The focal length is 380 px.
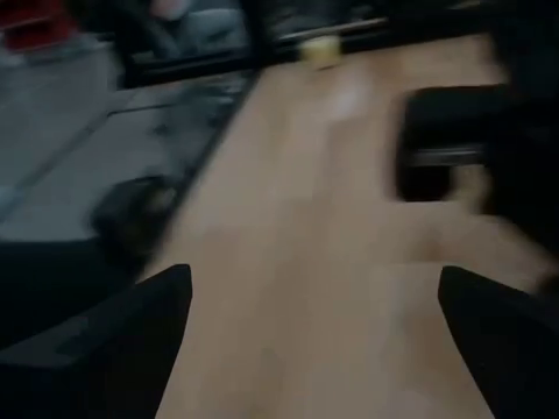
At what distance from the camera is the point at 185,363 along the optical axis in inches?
8.32

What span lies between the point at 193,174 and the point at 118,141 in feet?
7.267

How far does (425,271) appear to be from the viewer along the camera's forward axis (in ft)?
0.748

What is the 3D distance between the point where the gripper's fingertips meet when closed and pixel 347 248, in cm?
15.2

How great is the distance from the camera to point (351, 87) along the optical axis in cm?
47.2

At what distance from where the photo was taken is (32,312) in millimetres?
278

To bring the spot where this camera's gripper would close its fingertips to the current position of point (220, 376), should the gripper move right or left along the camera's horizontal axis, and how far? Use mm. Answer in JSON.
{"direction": "left", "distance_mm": 42}

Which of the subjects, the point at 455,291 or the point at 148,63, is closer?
the point at 455,291

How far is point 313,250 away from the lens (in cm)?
26.1

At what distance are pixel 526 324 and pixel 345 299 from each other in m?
0.154

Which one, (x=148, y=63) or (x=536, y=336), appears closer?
(x=536, y=336)

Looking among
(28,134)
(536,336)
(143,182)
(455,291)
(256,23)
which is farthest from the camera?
(28,134)

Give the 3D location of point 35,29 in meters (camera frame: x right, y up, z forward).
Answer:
(-2.224, 1.639, 3.421)

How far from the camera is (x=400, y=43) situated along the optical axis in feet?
1.837

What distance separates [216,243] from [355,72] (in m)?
0.343

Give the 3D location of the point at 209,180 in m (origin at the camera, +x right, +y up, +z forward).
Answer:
(-0.067, 0.027, 0.363)

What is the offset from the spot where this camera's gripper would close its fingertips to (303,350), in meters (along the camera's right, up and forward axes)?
(0.002, -0.057, 0.094)

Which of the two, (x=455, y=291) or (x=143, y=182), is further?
(x=143, y=182)

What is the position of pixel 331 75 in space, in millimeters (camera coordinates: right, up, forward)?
(72, 186, 524)

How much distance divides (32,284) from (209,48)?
0.509 meters

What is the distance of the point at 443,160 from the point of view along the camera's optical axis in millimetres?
167

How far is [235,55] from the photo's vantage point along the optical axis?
63.3cm

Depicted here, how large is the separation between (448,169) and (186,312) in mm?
144

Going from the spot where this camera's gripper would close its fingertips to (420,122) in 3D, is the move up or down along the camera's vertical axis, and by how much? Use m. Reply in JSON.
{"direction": "up", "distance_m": 0.055}

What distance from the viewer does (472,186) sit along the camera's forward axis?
0.280m

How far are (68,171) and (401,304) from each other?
2332 mm

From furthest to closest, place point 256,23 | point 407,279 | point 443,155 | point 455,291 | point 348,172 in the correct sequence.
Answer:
point 256,23, point 348,172, point 407,279, point 443,155, point 455,291
